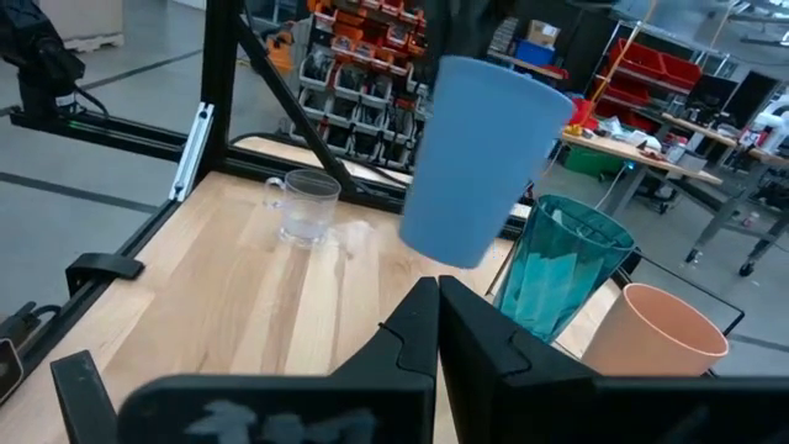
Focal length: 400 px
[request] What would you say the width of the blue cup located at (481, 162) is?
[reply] 2.6 inches
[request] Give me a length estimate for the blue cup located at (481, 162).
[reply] 4.3 inches
